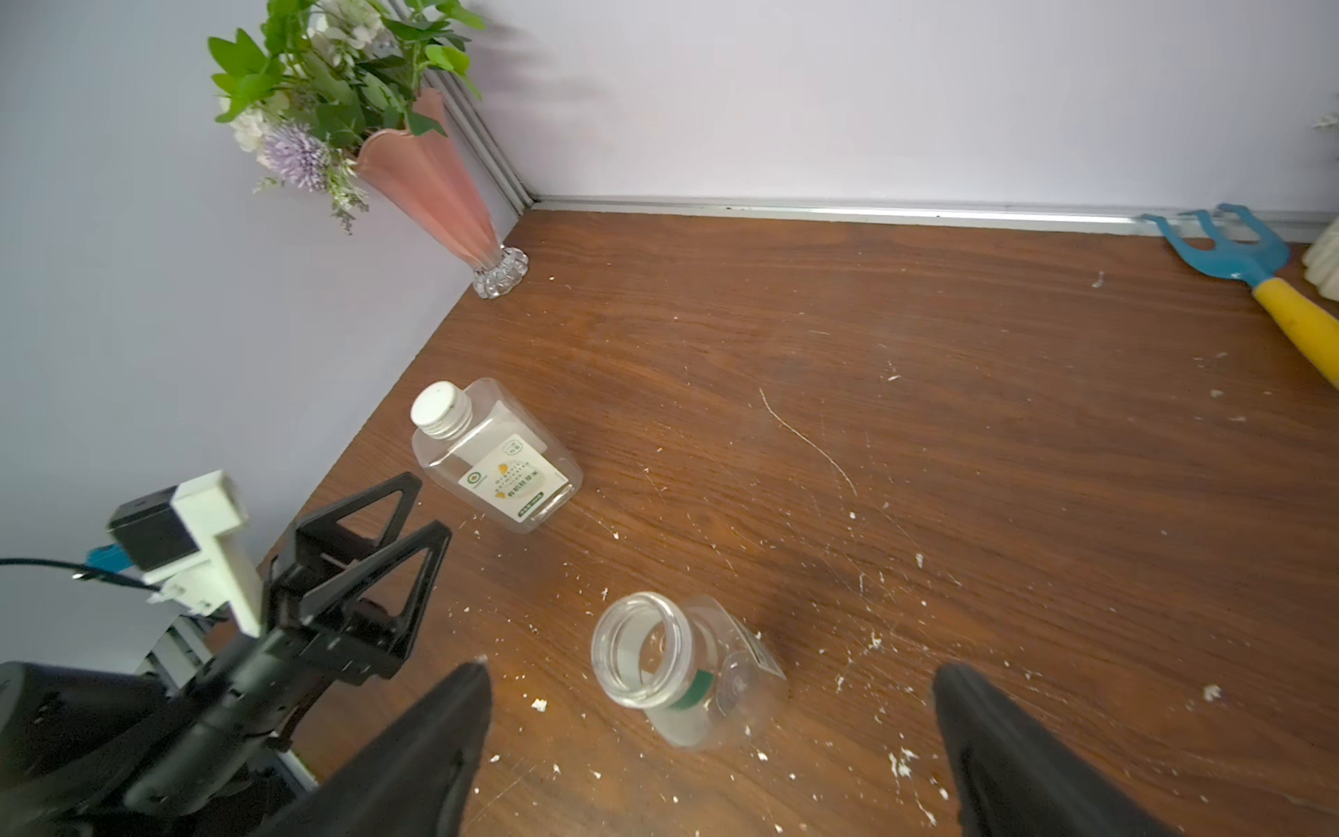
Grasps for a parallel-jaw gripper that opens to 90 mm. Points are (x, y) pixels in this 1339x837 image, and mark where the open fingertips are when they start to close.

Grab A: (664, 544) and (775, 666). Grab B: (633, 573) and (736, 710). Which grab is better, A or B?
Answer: B

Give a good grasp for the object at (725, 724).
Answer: [[584, 675], [734, 610]]

